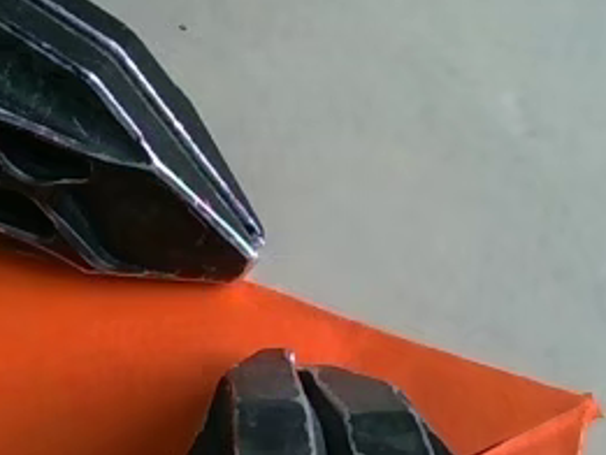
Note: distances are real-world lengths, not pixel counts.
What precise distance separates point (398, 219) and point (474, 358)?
2.2 cm

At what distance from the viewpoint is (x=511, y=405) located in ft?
0.36

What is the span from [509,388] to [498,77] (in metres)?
0.05

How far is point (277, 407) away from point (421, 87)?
0.231 ft

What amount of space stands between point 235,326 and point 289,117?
0.04 metres

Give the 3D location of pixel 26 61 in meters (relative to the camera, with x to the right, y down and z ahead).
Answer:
(-0.030, -0.018, 0.096)

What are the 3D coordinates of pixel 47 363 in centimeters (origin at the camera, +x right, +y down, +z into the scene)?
(-3.0, 1.6, 10.3)

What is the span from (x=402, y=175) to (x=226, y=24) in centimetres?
3.8

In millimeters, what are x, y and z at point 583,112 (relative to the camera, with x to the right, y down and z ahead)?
(42, -17, 140)

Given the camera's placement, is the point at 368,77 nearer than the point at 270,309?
No

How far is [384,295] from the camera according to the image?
11.8 cm

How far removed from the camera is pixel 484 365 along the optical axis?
11.4 centimetres

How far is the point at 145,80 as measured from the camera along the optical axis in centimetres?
10.3

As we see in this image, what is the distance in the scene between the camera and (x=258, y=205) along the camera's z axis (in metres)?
0.12

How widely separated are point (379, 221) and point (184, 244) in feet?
0.10

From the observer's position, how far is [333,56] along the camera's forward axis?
0.464 ft

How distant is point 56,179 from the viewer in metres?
0.10

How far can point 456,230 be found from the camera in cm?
12.5

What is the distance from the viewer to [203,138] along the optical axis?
0.11m
